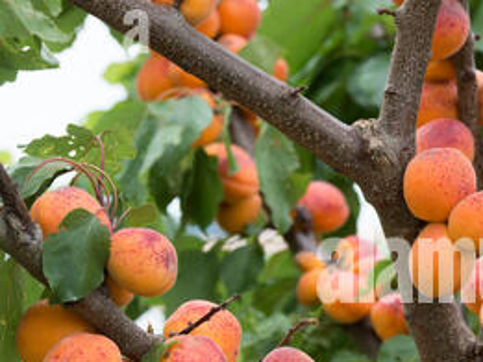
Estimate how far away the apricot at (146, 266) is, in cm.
121.5
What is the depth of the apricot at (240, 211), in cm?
187.0
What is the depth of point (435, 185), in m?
1.274
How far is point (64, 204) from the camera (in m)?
1.224
